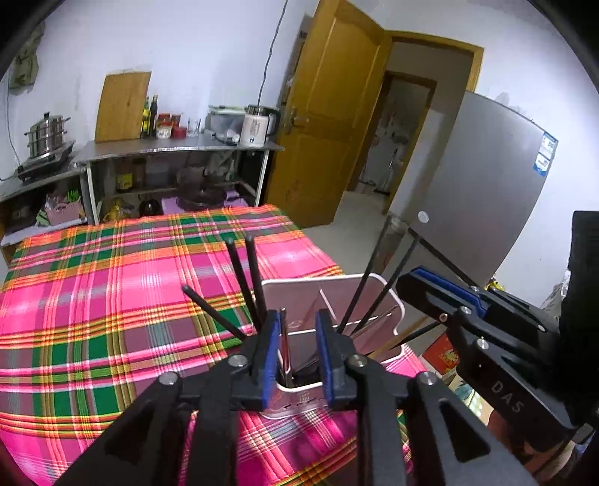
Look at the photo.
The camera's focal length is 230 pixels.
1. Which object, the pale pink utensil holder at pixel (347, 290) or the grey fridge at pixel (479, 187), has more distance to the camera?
grey fridge
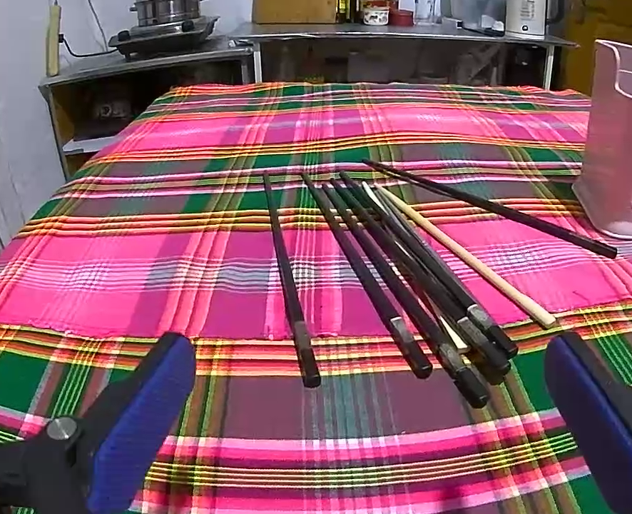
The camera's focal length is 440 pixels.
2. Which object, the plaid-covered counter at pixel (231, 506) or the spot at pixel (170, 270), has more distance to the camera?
spot at pixel (170, 270)
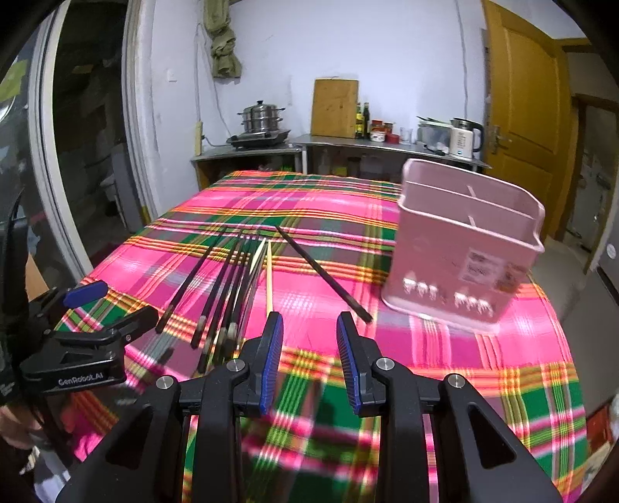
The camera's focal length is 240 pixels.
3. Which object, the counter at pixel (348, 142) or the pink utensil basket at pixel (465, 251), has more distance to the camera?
counter
